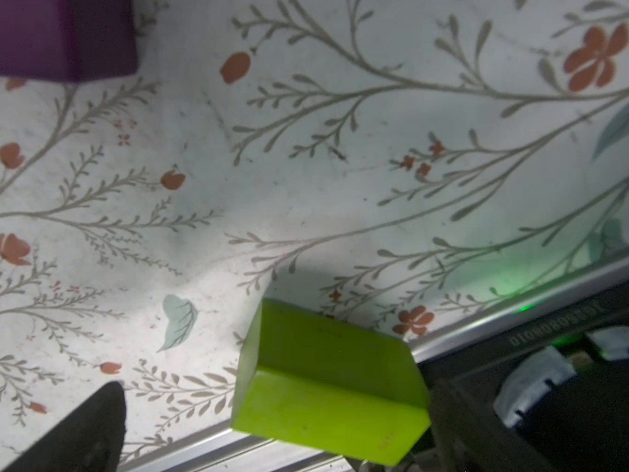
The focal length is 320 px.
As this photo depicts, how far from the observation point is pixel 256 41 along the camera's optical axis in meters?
0.079

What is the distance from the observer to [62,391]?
13.0 centimetres

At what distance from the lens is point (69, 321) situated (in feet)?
0.375

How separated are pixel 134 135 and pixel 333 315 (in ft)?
0.294

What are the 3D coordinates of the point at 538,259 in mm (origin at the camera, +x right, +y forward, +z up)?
(79, 121, -7)

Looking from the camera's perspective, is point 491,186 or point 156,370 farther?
point 156,370

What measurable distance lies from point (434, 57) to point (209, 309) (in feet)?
0.347

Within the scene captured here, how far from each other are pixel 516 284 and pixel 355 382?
7.0 cm

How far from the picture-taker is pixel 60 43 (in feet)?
0.168

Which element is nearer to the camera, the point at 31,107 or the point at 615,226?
the point at 31,107

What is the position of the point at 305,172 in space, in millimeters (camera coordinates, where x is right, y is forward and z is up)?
(-3, 97, 18)

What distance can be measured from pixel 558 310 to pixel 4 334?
0.217 m

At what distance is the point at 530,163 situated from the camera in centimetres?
10.3

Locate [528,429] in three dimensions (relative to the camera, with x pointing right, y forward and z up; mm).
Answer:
(78, 129, -66)

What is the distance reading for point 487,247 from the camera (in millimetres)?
116

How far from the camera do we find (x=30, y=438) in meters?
0.143

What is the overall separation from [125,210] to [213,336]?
0.056m

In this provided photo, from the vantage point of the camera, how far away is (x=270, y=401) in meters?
0.100

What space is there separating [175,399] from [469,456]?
0.377ft

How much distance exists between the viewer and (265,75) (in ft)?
0.273

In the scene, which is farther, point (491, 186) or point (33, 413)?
point (33, 413)

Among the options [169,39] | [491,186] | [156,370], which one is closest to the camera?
[169,39]

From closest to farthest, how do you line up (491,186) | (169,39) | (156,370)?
(169,39)
(491,186)
(156,370)
